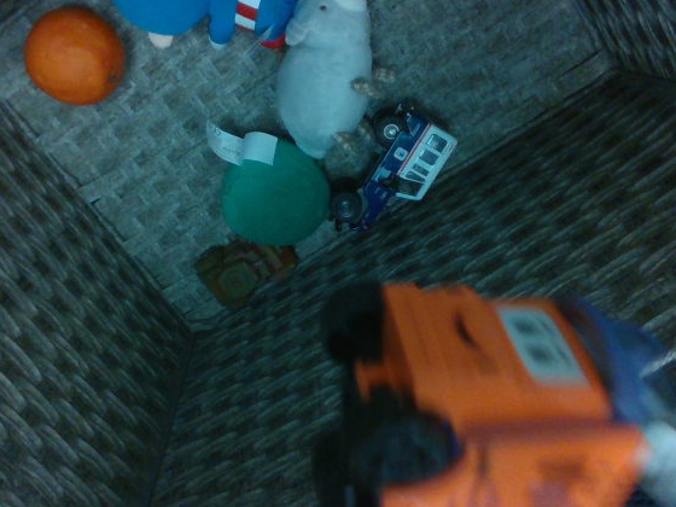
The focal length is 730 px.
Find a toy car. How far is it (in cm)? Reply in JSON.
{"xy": [418, 145], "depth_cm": 57.9}
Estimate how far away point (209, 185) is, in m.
0.634
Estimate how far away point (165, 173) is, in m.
0.630
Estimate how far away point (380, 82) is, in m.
0.610
